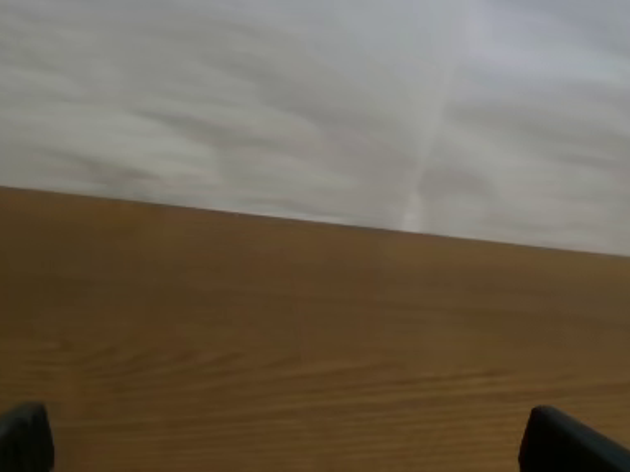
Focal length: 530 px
What's the camera's distance to point (13, 53)? I need it in centimeters. Answer in JSON. -> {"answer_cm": 53.9}
How long would a straight line from point (203, 68) to point (514, 385) be? I need it in centimeters. Answer in JSON. -> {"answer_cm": 44.4}
Which is the closer of the two, point (265, 365) or point (607, 37)? Answer in JSON. -> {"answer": "point (265, 365)"}
is point (203, 68) further away than 27 centimetres from cam
Answer in JSON. -> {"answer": true}
Which of point (115, 226) or point (514, 385) is the shorter distance from the camera? Answer in JSON. -> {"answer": "point (514, 385)"}
